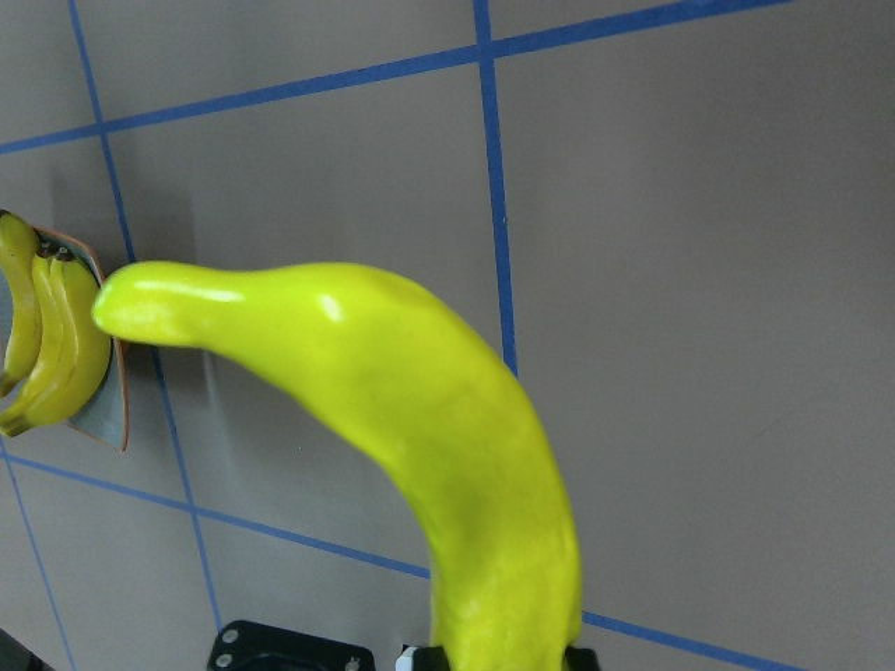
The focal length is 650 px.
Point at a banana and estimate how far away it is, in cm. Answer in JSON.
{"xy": [355, 341], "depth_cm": 12.0}
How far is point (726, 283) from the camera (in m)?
0.363
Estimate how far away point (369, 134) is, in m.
0.453
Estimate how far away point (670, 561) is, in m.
0.432
